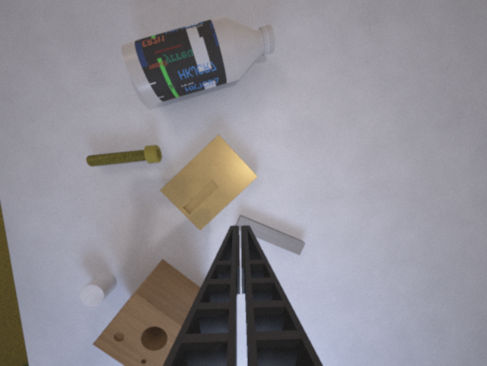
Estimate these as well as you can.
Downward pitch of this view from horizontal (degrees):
84 degrees
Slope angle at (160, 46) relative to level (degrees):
8 degrees
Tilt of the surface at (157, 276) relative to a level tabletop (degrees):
90 degrees
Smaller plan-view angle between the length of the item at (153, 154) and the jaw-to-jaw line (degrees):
6 degrees
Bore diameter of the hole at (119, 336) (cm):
1 cm
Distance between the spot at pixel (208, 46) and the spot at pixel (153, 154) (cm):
15 cm
